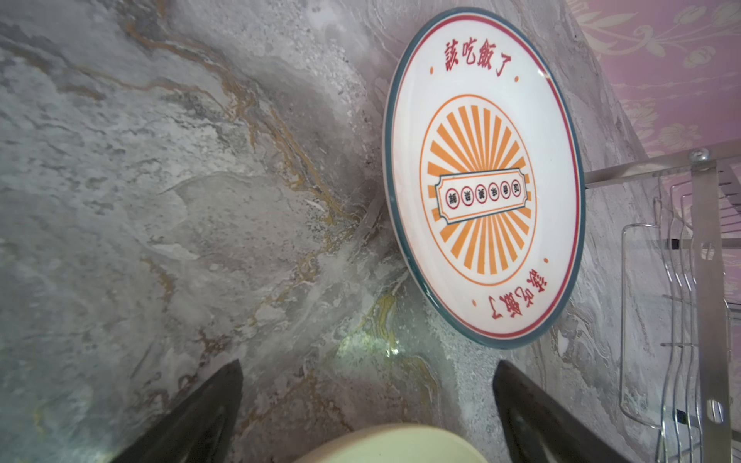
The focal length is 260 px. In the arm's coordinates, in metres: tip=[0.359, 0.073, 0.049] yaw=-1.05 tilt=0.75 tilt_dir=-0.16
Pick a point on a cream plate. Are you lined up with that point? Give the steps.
Cream plate: at (482, 164)
Going straight down, the gripper lands at: (331, 345)
Gap right in the image ≈ 0.110 m
Gap up in the image ≈ 0.099 m
Image right, in the arm's axes = (cos(yaw), sin(yaw)) = (cos(-1.05), sin(-1.05)) = (0.498, -0.867)
Image up, in the arm's axes = (-sin(yaw), cos(yaw)) = (0.867, 0.498)
Move = gap right · image right + gap up · image up = 0.110 · (0.498, -0.867) + 0.099 · (0.867, 0.498) = (0.141, -0.046) m
Goal = tip + move = (0.359, 0.073) + (0.141, -0.046) = (0.500, 0.027) m
Distance to move = √(0.141² + (-0.046)²) = 0.148 m
Lined up (within 0.02 m)? 0.148 ≥ 0.02, so no
